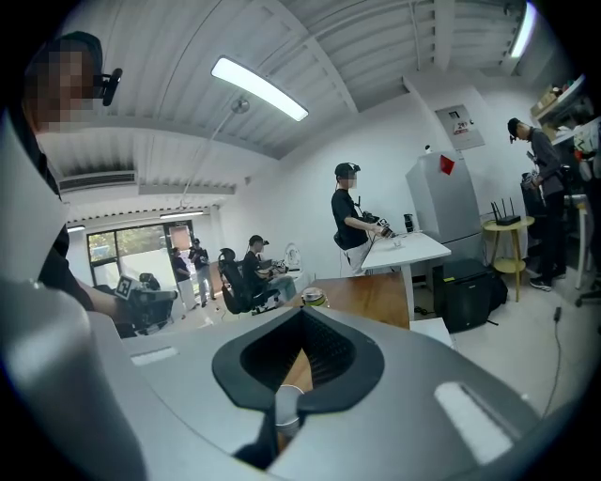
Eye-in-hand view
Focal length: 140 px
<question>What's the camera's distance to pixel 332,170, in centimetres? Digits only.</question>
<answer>211</answer>
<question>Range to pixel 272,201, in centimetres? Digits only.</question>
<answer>290</answer>
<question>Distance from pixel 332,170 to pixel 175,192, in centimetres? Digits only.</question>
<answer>333</answer>
